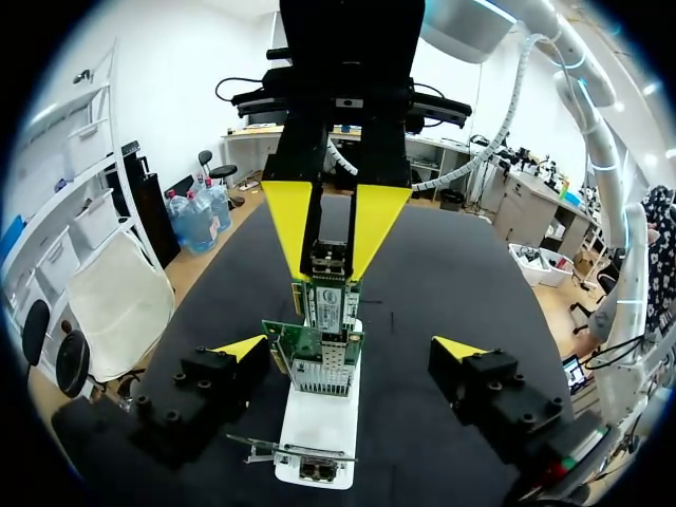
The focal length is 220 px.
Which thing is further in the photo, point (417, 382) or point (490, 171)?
point (490, 171)

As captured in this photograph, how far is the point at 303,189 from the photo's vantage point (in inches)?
4.32

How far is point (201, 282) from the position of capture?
339 mm

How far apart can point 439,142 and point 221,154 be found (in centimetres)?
256.6

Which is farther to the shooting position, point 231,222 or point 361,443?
point 231,222

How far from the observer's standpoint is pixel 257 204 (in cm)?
221.1

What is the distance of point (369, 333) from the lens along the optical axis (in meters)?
0.299

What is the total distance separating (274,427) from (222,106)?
9.760ft

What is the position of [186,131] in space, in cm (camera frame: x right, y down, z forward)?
(-162.3, -127.3, 151.1)

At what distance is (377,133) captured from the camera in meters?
0.111

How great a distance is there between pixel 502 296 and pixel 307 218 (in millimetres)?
421

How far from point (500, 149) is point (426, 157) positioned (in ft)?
3.538

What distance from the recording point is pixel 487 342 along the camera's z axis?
0.927 ft

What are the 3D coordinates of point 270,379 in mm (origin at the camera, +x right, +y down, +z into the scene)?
(-95, 149, 232)

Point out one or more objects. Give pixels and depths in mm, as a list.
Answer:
- small metal optical module [330, 259]: 106 mm
- green card [333, 301]: 117 mm

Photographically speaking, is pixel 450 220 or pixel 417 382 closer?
pixel 417 382

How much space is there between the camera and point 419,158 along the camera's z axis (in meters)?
2.473

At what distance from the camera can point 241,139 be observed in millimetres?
2451
